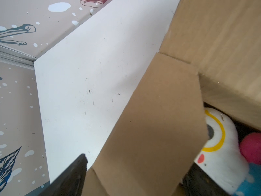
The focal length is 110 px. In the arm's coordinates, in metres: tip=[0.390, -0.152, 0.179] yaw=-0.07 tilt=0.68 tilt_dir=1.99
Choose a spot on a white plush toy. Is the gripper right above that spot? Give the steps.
White plush toy: at (220, 141)
Going straight down, the gripper lands at: (131, 159)
Offset right in the picture ≈ 0.090 m
Offset up in the picture ≈ 0.002 m
Picture right, in the arm's axes = (cos(yaw), sin(yaw)) = (cos(-0.07), sin(-0.07)) = (0.998, -0.070)
Picture up, in the arm's axes = (-sin(yaw), cos(yaw)) = (0.070, 0.998)
Move = offset right * picture right + offset up * picture up = 0.090 * (0.998, -0.070) + 0.002 * (0.070, 0.998) = (0.090, -0.004) m
New position = tip + move = (0.390, -0.152) + (0.090, -0.004) = (0.480, -0.156) m
Length of the move = sqrt(0.090^2 + (-0.004)^2) = 0.090 m
Lined up (within 0.02 m)? 0.090 >= 0.02, so no
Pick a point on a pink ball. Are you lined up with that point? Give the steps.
Pink ball: at (257, 148)
Going straight down, the gripper lands at: (131, 159)
Offset right in the picture ≈ 0.125 m
Offset up in the picture ≈ -0.002 m
Picture right, in the arm's axes = (cos(yaw), sin(yaw)) = (cos(-0.07), sin(-0.07)) = (0.998, -0.070)
Picture up, in the arm's axes = (-sin(yaw), cos(yaw)) = (0.070, 0.998)
Move = offset right * picture right + offset up * picture up = 0.125 * (0.998, -0.070) + (-0.002) * (0.070, 0.998) = (0.125, -0.011) m
New position = tip + move = (0.390, -0.152) + (0.125, -0.011) = (0.515, -0.163) m
Length of the move = sqrt(0.125^2 + (-0.011)^2) = 0.125 m
Lined up (within 0.02 m)? 0.125 >= 0.02, so no
